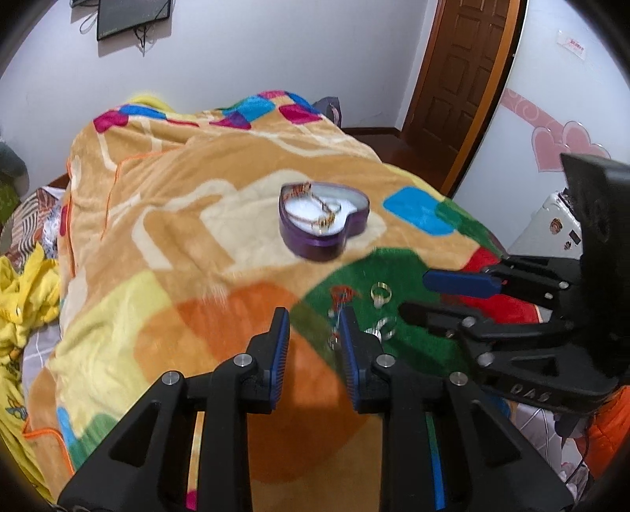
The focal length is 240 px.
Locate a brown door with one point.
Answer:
(469,67)

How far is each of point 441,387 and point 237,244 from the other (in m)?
0.218

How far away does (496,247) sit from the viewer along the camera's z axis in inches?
11.56

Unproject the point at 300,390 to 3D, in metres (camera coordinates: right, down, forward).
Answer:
(-0.010, 0.083, 0.131)

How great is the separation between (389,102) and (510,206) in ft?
4.776

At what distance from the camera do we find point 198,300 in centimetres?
16.9

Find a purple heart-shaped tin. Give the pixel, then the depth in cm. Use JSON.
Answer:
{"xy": [324, 221], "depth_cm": 24.3}

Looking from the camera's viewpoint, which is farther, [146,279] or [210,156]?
[210,156]

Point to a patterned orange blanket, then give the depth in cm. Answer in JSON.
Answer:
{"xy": [189, 221], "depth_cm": 24.0}

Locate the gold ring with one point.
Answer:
(381, 294)

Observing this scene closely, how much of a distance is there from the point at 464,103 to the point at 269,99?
1563mm

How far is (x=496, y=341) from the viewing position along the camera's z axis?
0.275ft

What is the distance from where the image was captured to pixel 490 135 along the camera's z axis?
840 mm

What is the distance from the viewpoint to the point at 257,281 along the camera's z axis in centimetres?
20.6

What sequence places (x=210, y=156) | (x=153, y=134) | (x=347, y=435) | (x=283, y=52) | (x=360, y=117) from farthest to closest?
(x=360, y=117) > (x=283, y=52) > (x=153, y=134) > (x=210, y=156) > (x=347, y=435)

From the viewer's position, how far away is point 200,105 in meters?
1.097

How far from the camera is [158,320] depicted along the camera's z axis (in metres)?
0.141

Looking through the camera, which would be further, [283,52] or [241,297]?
[283,52]

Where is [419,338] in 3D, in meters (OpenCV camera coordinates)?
(0.087, 0.071, 0.182)

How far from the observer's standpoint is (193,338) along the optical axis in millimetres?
136

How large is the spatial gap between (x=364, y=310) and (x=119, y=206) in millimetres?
422
